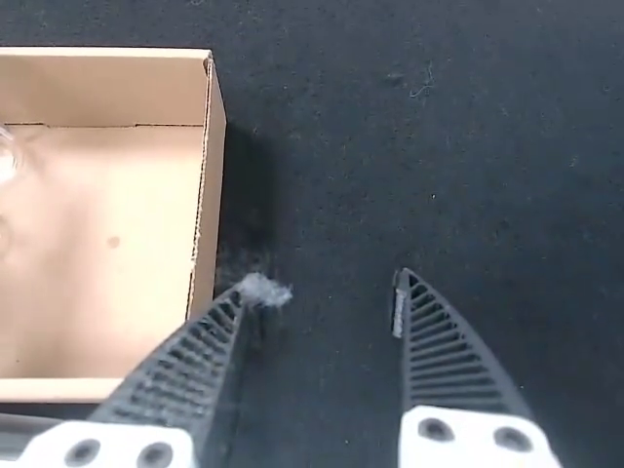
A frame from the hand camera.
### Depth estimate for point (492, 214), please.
Looks like 22.9cm.

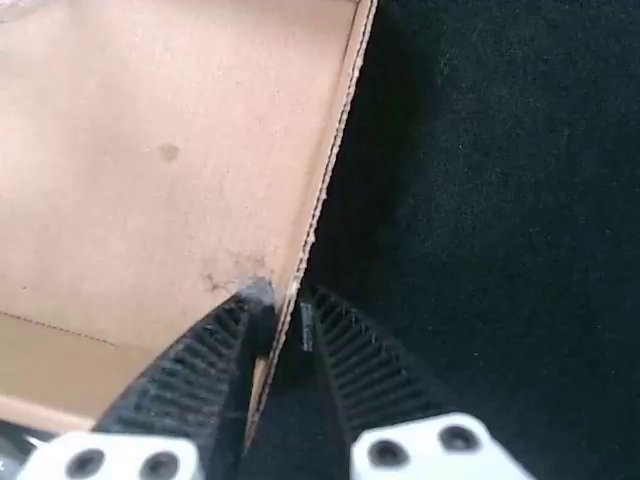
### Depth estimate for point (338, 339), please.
Looks like 10.9cm.

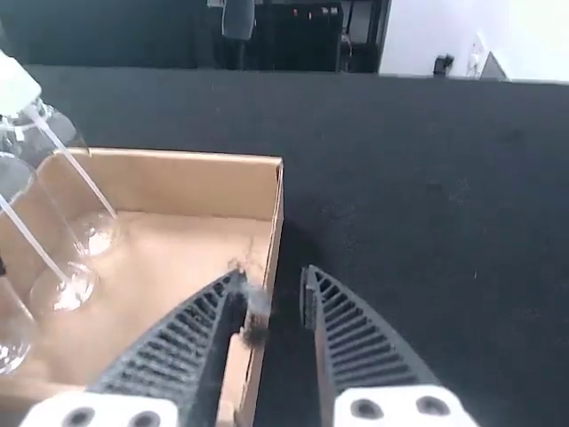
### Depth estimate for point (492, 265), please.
Looks like 24.2cm.

